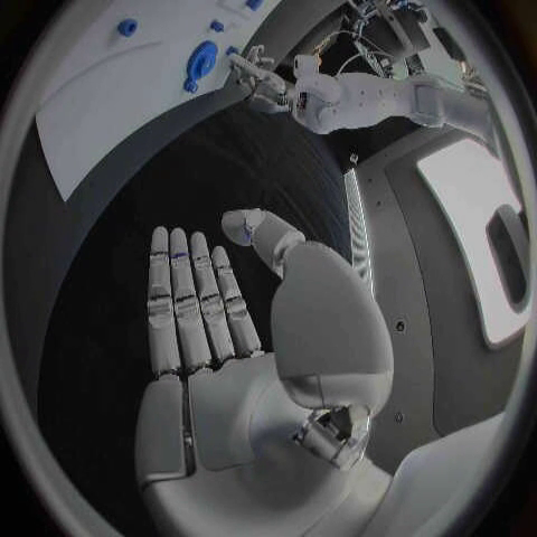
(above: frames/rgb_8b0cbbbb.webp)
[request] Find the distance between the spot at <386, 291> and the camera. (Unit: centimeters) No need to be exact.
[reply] 121
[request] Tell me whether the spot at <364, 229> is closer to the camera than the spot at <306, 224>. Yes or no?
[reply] No
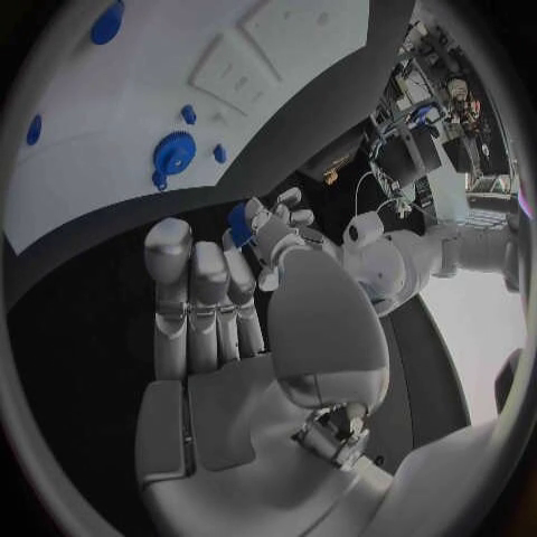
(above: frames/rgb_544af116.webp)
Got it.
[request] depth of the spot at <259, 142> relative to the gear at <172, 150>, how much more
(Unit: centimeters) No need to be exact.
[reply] 14
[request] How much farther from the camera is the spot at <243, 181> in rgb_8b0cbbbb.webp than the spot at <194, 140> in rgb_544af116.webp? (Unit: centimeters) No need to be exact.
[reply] 61
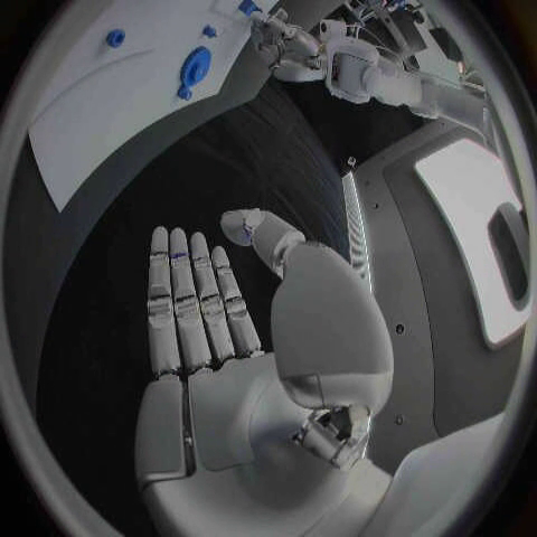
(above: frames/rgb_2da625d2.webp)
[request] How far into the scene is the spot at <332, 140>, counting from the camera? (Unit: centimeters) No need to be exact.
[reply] 221
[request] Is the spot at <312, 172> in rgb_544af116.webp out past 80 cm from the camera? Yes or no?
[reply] Yes
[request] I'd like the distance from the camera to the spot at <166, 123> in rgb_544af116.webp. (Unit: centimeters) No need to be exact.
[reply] 12
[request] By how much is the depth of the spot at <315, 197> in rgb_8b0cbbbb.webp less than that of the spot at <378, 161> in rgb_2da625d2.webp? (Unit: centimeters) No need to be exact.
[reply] 58
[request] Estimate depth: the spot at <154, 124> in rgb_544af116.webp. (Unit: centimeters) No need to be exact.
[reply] 11
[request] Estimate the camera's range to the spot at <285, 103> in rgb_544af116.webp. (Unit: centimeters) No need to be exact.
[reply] 20
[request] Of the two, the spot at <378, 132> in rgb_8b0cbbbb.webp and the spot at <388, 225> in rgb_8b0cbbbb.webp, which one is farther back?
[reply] spot at <378, 132> in rgb_8b0cbbbb.webp
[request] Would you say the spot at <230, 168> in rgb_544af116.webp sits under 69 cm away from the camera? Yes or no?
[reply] Yes
